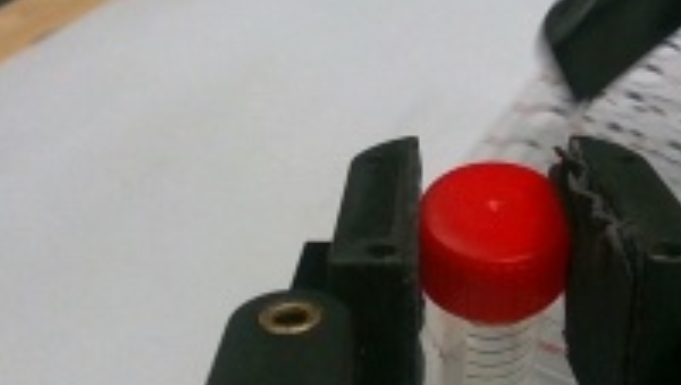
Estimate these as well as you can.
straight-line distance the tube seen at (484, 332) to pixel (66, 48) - 0.45 m
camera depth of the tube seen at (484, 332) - 0.09 m
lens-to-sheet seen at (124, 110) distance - 0.43 m
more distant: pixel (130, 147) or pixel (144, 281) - Pixel (130, 147)
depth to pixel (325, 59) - 0.45 m
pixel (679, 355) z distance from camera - 0.07 m
